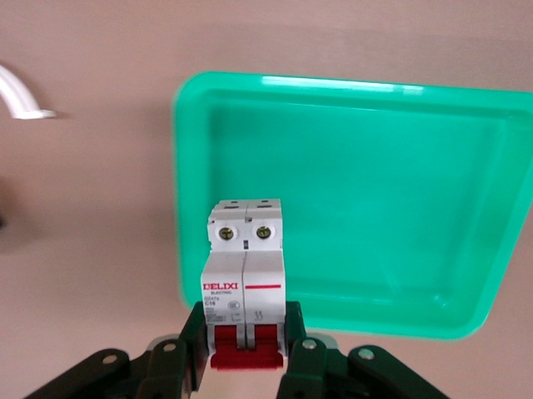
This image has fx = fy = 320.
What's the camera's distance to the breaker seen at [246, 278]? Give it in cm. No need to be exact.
Close to 14 centimeters.
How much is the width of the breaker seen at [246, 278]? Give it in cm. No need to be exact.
roughly 4 centimeters
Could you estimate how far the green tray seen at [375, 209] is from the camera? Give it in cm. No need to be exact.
I'd say 34 centimeters.
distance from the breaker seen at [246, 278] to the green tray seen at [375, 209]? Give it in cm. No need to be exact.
Estimated: 23 centimeters.
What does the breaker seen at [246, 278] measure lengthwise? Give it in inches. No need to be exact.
My estimate is 3 inches.
